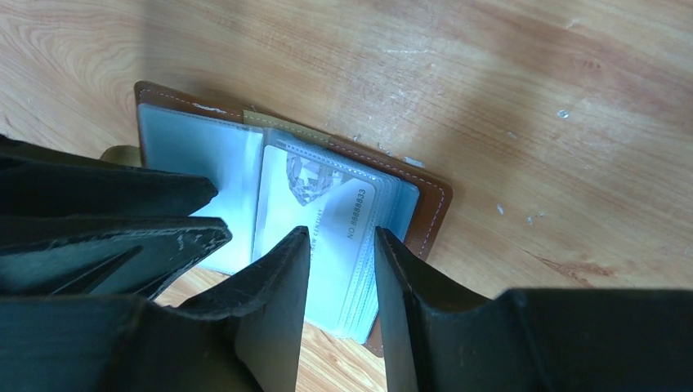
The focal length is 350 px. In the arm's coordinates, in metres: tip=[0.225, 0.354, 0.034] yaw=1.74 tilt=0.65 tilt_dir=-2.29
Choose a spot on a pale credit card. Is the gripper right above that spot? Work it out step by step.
Pale credit card: at (327, 196)
Going straight down, the gripper lands at: (338, 227)
Offset right in the picture ≈ -0.005 m
Offset up in the picture ≈ 0.015 m
Picture right, in the arm's axes = (cos(yaw), sin(yaw)) = (cos(1.74), sin(1.74)) = (-0.168, 0.986)
Picture up, in the arm's axes = (-sin(yaw), cos(yaw)) = (-0.986, -0.168)
Move = offset right × picture right + offset up × picture up = -0.005 × (-0.168, 0.986) + 0.015 × (-0.986, -0.168) = (-0.014, -0.007) m
New position = tip + move = (0.225, 0.354) + (-0.014, -0.007) = (0.211, 0.347) m
Distance to move = √((-0.014)² + (-0.007)²) = 0.016 m
Lined up (within 0.02 m)? 0.016 < 0.02, so yes
